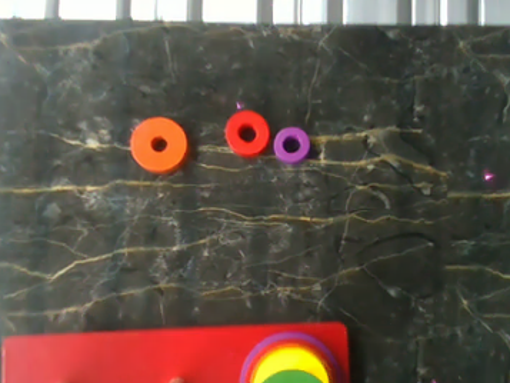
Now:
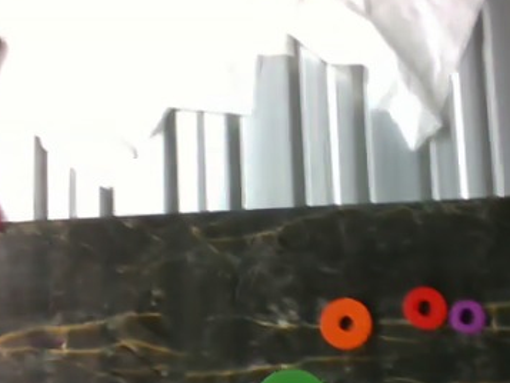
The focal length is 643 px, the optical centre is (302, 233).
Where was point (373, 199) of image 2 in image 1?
[204, 16]
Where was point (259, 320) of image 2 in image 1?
[66, 138]
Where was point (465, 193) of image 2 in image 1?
[305, 17]
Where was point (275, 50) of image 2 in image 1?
out of view
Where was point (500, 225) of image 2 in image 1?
[339, 54]
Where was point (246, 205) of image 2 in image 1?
[62, 13]
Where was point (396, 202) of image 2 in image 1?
[228, 22]
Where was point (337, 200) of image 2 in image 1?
[164, 16]
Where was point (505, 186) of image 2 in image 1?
[349, 13]
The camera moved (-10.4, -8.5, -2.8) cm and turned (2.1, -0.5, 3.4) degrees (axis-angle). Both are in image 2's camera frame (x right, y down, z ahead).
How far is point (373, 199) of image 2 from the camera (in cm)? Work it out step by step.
In image 1: (204, 16)
Lens distortion: small
Without the rotation = (204, 16) rotated by (-2.1, 0.5, -3.4) degrees = (199, 48)
Parallax in x = 199 - 373 = -174 px
Pixels from centre = 199 - 302 = -103 px
Depth = (focal length × move right - pixels from centre × move ahead) / parallax = (643 × (-10.4) - (-103) × (-2.8)) / (-174) = (-6687.2 - 288.4) / (-174) = -6975.6 / (-174) = 40.1 cm
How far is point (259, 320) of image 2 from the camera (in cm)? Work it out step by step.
In image 1: (66, 138)
Lens distortion: small
Without the rotation = (66, 138) rotated by (-2.1, 0.5, -3.4) degrees = (69, 176)
Parallax in x = 69 - 259 = -190 px
Pixels from centre = 69 - 302 = -233 px
Depth = (focal length × move right - pixels from centre × move ahead) / parallax = (643 × (-10.4) - (-233) × (-2.8)) / (-190) = (-6687.2 - 652.4) / (-190) = -7339.6 / (-190) = 38.6 cm
